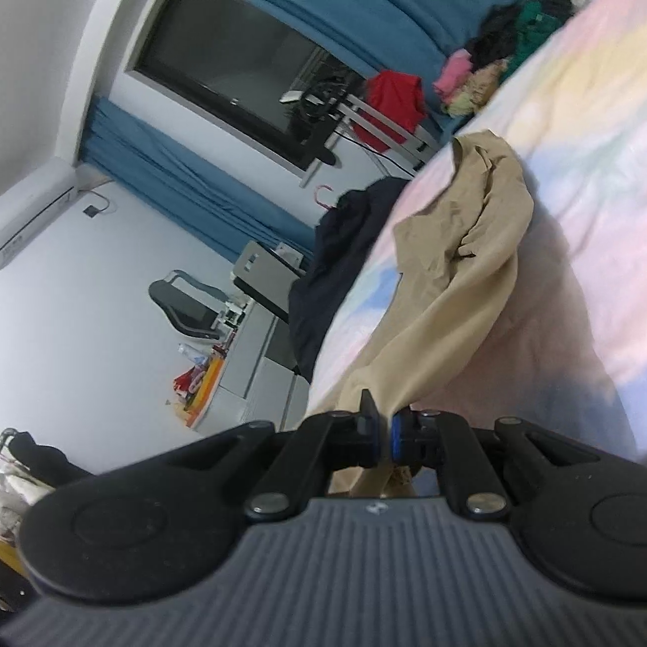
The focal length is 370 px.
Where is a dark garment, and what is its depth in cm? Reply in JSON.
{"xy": [346, 234], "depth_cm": 89.9}
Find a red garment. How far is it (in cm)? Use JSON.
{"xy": [393, 93], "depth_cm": 133.1}
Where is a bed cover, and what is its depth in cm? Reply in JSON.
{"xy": [636, 124], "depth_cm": 34.8}
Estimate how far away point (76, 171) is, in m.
1.726
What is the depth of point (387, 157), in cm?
149.1
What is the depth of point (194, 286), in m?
1.987
